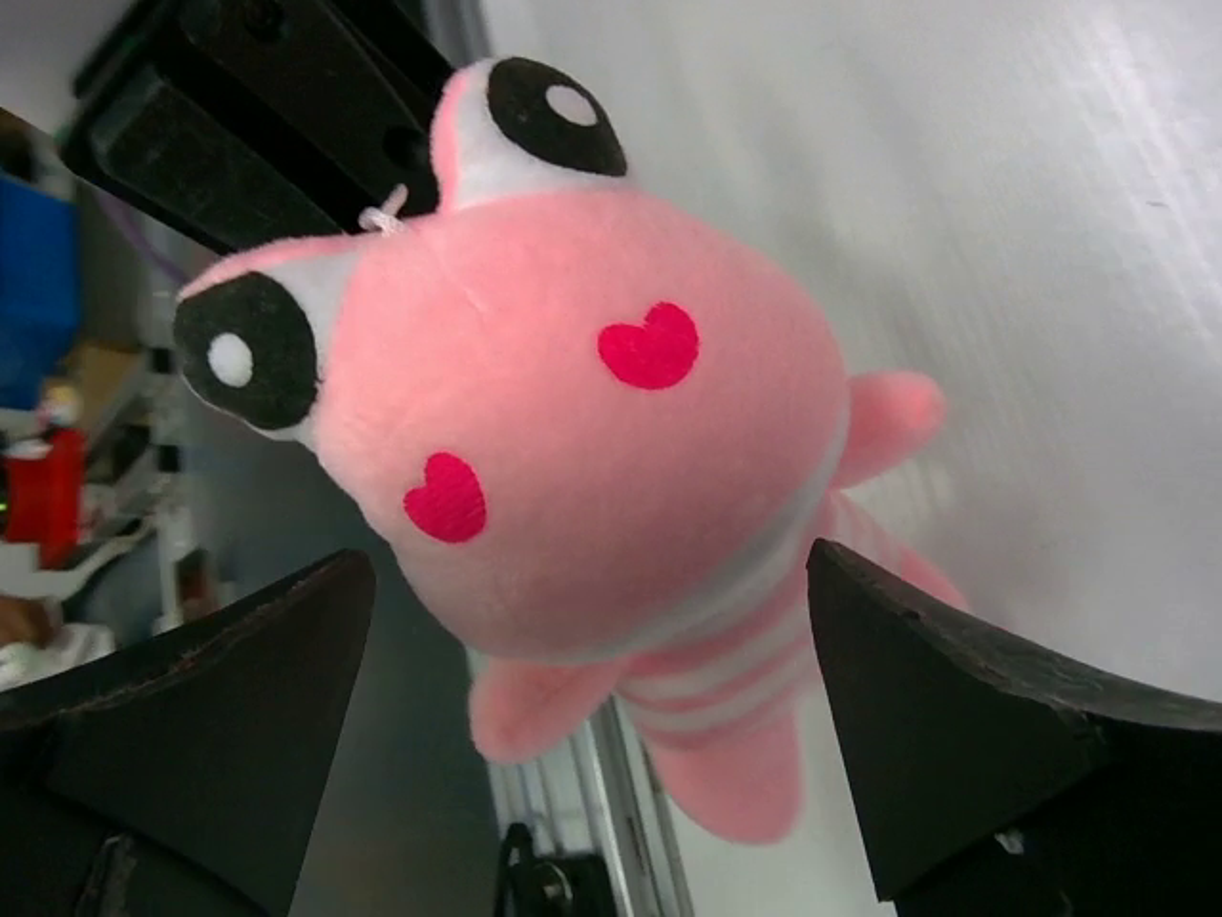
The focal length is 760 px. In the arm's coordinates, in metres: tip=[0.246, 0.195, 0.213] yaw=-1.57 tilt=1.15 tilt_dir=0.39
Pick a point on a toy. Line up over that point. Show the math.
Toy: at (596, 421)
Going straight down, the gripper lands at: (588, 561)
Offset right in the picture ≈ 0.023 m
Offset up in the picture ≈ 0.022 m
Picture right, in the arm's axes = (cos(yaw), sin(yaw)) = (cos(-1.57), sin(-1.57)) = (0.001, -1.000)
Picture up, in the arm's axes = (-sin(yaw), cos(yaw)) = (1.000, 0.001)
Move = offset right × picture right + offset up × picture up = 0.023 × (0.001, -1.000) + 0.022 × (1.000, 0.001) = (0.022, -0.023) m
Target = tip + move = (0.246, 0.195) + (0.022, -0.023) = (0.268, 0.172) m
Distance to move = √(0.022² + (-0.023)²) = 0.032 m
Already lined up (within 0.02 m)? 0.032 ≥ 0.02, so no
